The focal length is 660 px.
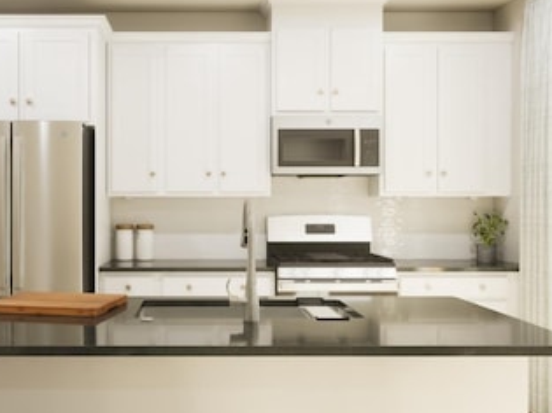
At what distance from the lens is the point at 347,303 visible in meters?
2.61

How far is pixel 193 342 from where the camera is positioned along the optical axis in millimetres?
1860

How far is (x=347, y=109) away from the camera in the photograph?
4.59 meters

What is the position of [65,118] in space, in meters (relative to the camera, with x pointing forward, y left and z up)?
(4.15, 1.37, 0.58)

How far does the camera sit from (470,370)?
2209 millimetres

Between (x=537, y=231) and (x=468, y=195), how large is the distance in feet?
2.07

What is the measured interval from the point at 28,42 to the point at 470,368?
3320 mm

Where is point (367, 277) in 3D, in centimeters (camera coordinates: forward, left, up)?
(441, -58, -47)

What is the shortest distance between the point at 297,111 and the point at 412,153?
876 millimetres

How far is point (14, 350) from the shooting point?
1748 mm

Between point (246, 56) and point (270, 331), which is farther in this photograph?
point (246, 56)

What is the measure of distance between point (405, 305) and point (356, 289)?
1.85 metres

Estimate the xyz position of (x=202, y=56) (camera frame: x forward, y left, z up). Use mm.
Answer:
(4521, 516, 1039)

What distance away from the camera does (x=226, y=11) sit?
488 cm

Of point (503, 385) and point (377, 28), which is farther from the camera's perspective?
point (377, 28)

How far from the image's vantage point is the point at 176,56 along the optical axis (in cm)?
451

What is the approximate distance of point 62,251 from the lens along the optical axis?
3.84m

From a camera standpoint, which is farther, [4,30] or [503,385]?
[4,30]

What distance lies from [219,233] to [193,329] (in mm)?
2904

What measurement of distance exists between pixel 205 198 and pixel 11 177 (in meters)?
1.54

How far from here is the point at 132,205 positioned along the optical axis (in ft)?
15.9
